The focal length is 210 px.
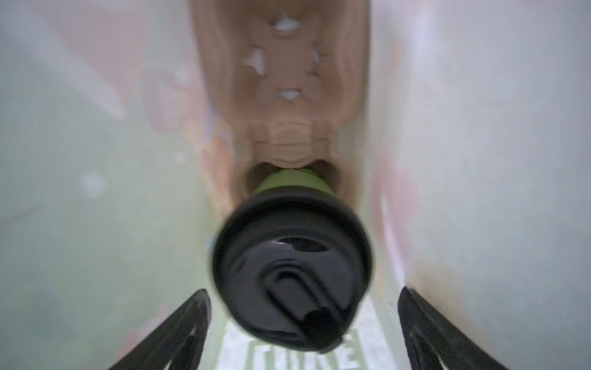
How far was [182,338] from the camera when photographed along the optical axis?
7.2cm

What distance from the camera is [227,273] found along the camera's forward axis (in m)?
0.09

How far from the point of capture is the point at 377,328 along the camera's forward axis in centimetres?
27.1

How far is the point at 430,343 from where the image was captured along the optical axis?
0.228 ft

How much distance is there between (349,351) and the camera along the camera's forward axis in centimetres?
27.2

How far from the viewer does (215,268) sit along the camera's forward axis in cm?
9.8

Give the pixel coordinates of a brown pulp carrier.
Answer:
[285, 64]
